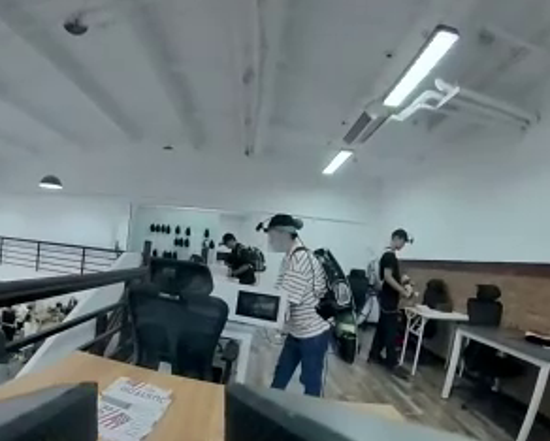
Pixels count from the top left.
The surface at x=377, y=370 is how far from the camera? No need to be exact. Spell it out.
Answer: three hundred forty-one centimetres
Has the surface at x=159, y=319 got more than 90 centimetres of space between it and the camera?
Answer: yes
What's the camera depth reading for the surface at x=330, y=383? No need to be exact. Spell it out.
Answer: two hundred eighty-nine centimetres
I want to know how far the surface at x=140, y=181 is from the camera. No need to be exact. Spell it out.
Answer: five hundred sixty-three centimetres
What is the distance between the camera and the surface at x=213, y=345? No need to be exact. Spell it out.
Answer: one hundred twenty-five centimetres
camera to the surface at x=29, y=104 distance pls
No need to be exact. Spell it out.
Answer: three hundred fifty-four centimetres
